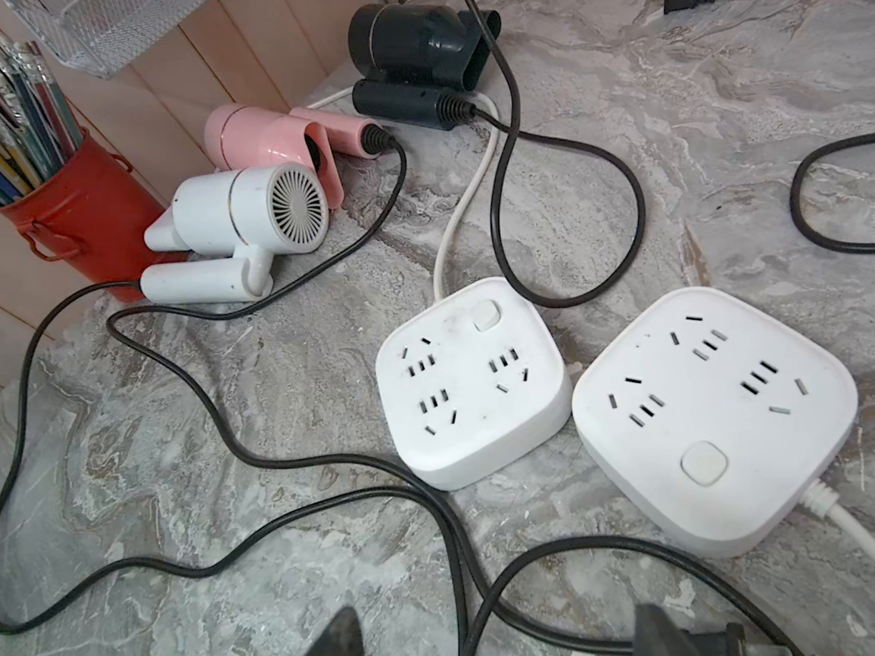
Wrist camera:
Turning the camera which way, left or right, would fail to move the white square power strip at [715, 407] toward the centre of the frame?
Left.
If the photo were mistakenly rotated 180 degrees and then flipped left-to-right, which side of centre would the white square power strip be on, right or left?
Right.
